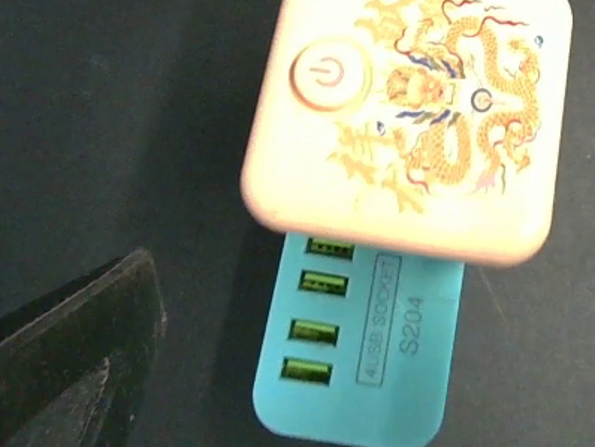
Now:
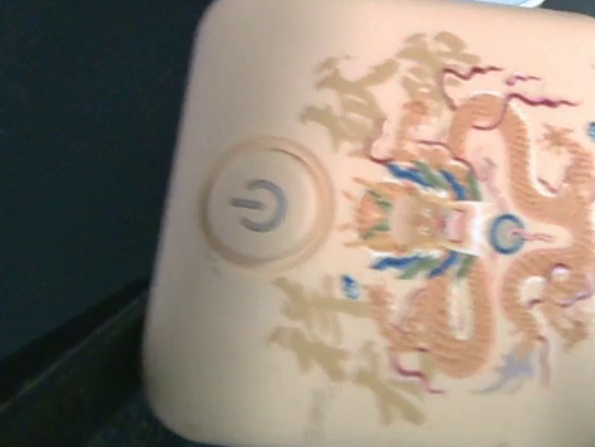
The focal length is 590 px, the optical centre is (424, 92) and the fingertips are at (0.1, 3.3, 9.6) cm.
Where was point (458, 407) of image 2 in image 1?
[447, 204]
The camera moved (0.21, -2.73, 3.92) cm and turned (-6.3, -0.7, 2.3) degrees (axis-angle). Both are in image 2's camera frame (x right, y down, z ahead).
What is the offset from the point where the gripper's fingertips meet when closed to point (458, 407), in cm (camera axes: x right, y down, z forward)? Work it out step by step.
Match in image 1: (447, 204)
Lens distortion: small
Without the rotation = (447, 204) rotated by (6.3, 0.7, -2.3) degrees = (457, 137)
Shift in y = 137 - 407 = -270 px
Pixels from centre = 137 - 92 = 45 px
Depth = (focal length * move down - pixels from centre * move ahead) / shift = (590 * (-2.73) - 45 * 3.92) / (-270) = (-1610.7 - 176.4) / (-270) = -1787.1 / (-270) = 6.6 cm
Right of the camera = (x - centre x) * depth / focal length = (458 - 424) * 6.6 / 590 = 0.4 cm
Down from the camera = (y - centre y) * depth / focal length = (407 - 92) * 6.6 / 590 = 3.5 cm
From the fingertips = (right, down, depth) - fingertips = (0.4, 3.5, 6.6) - (0.1, 3.3, 9.6) = (0.3, 0.2, -3.0) cm
Is that point where the fingertips would close? maybe
